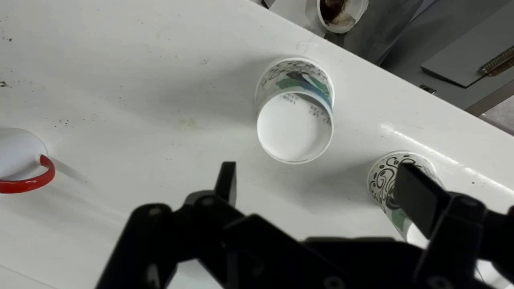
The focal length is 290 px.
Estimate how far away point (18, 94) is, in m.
0.408
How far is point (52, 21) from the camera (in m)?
0.366
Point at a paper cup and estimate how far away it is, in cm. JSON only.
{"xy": [295, 87], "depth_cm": 24.9}
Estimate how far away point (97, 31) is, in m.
0.365
